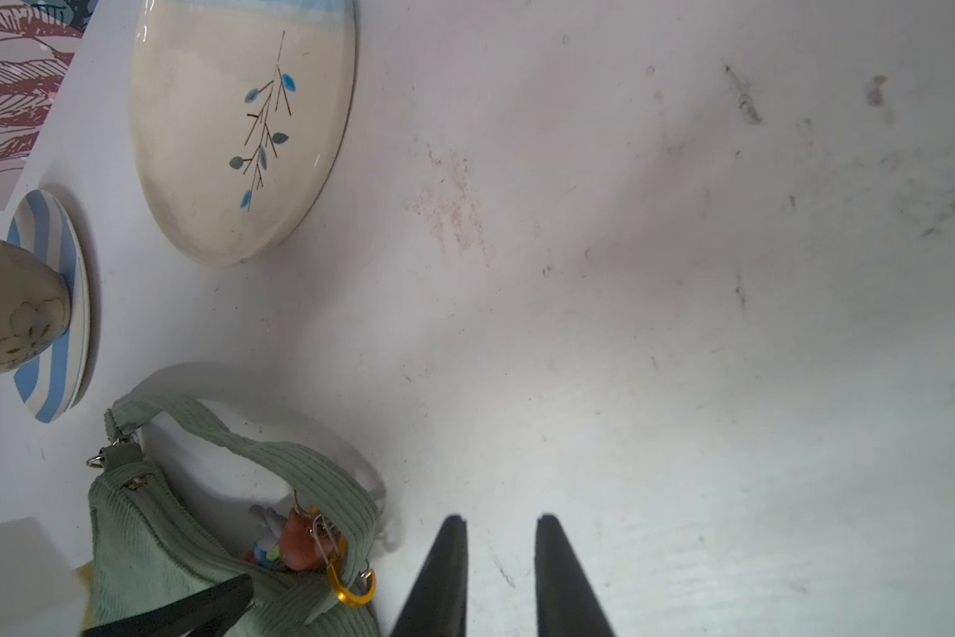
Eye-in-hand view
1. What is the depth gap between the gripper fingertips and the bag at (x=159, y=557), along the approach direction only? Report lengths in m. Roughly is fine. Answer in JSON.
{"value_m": 0.10}
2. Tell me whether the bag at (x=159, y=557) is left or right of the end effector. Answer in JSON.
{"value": "left"}
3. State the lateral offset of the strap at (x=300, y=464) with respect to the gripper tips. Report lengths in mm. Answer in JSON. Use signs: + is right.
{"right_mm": -100}
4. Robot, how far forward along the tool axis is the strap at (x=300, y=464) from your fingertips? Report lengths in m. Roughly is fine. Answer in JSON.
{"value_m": 0.09}
